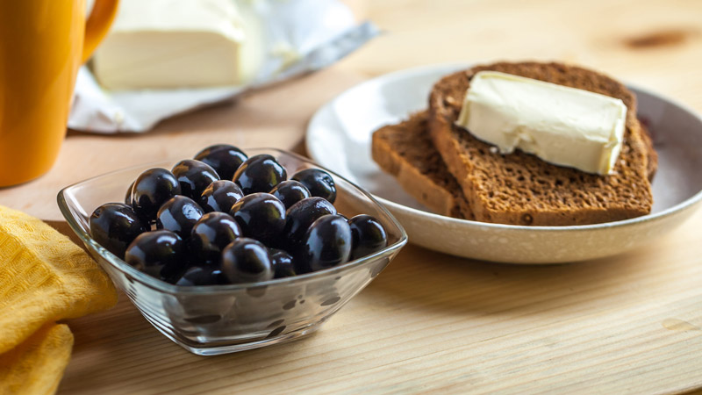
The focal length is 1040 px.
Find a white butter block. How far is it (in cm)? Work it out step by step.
Position in the image: (546, 120)
Endpoints: (465, 99), (621, 140)
Size in pixels = √((621 − 465)² + (140 − 99)²) = 161 px
True size ≈ 7.2 cm
Distance = focal length × true size ÷ size in pixels = 1040 × 7.2 ÷ 161 = 46.5 cm
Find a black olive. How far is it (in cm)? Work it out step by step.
Position in the image: (157, 254)
Endpoints: (126, 250), (184, 256)
Size in pixels = √((184 − 126)² + (256 − 250)²) = 58 px
True size ≈ 2.0 cm
Distance = focal length × true size ÷ size in pixels = 1040 × 2.0 ÷ 58 = 35.9 cm
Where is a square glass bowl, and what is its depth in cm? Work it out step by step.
Position in the image: (234, 301)
Endpoints: (95, 259), (368, 283)
Size in pixels = √((368 − 95)² + (283 − 259)²) = 274 px
True size ≈ 9.6 cm
Distance = focal length × true size ÷ size in pixels = 1040 × 9.6 ÷ 274 = 36.4 cm
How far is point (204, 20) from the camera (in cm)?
59.2
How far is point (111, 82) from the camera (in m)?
0.587
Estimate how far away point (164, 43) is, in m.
0.585
